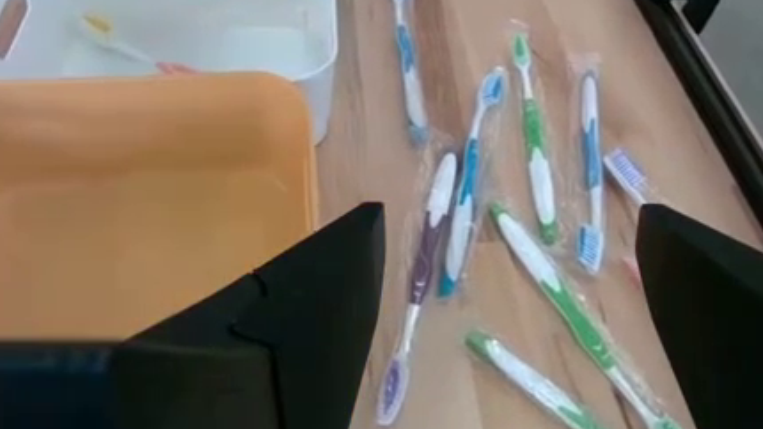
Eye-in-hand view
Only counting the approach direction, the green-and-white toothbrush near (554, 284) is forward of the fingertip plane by 197 mm.
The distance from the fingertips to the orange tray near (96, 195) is 321 mm.
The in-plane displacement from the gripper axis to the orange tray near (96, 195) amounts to 224 mm to the left and 101 mm down.
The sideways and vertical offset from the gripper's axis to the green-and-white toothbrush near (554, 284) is 48 mm to the right and 154 mm down.
